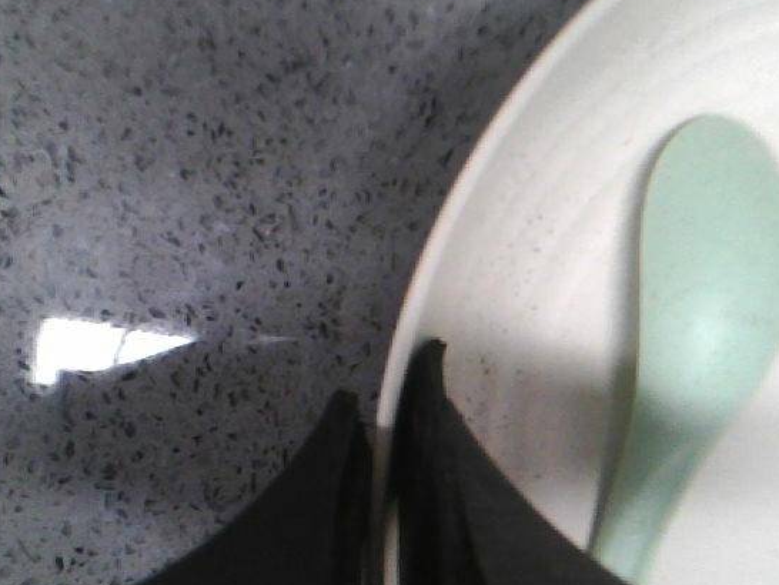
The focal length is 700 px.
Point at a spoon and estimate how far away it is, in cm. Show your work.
Pixel: (718, 230)
Edge pixels: (638, 343), (769, 364)
Span in pixels = sqrt((769 - 638)**2 + (364 - 343)**2) = 133 px
Physical span ~ 3.2 cm
Depth = focal length * physical span / span in pixels = 700 * 3.2 / 133 = 16.8 cm
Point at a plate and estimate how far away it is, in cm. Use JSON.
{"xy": [525, 280], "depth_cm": 15.4}
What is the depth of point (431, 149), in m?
0.15
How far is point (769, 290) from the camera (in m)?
0.16
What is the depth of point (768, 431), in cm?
16.9
